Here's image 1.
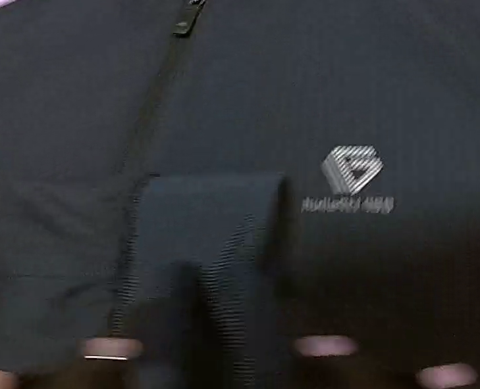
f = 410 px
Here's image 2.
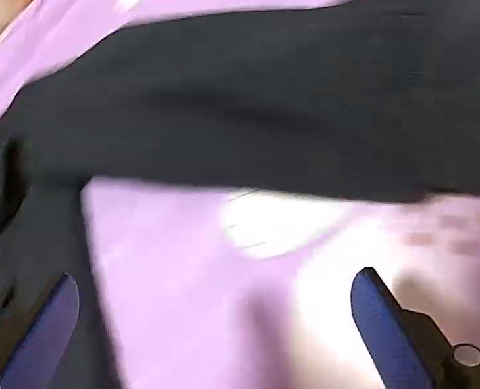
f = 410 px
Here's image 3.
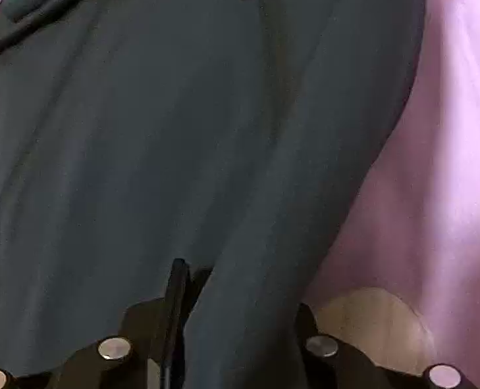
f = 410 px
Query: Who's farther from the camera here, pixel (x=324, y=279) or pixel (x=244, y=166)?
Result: Pixel (x=244, y=166).
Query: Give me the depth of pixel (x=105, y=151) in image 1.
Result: 18.4 cm.
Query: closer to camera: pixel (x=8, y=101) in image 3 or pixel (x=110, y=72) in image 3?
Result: Pixel (x=110, y=72) in image 3.
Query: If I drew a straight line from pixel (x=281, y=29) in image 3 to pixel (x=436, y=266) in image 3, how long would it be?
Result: 12.4 cm.
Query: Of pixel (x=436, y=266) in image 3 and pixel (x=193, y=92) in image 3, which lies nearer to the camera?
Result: Pixel (x=436, y=266) in image 3.
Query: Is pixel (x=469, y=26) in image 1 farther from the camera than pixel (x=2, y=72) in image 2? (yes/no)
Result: No.
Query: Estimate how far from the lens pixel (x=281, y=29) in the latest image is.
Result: 17.6 cm.
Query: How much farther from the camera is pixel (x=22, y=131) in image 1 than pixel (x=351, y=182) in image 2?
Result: 3.3 cm.
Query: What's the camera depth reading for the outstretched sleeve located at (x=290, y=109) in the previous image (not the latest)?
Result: 19.8 cm.
